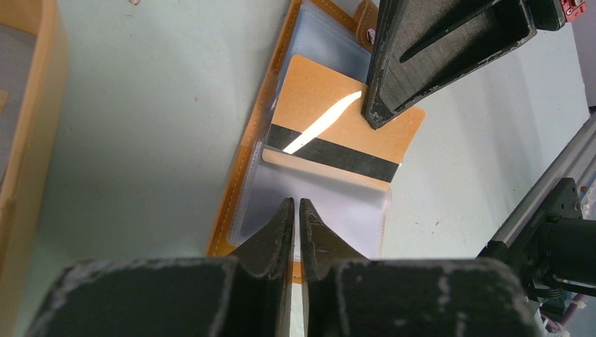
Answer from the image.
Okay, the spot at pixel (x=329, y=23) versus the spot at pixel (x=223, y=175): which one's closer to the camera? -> the spot at pixel (x=223, y=175)
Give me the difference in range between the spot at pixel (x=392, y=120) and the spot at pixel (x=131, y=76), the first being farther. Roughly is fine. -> 5 cm
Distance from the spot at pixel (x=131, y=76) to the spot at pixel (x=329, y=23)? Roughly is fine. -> 11 cm
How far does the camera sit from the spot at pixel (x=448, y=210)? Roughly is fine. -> 24 cm
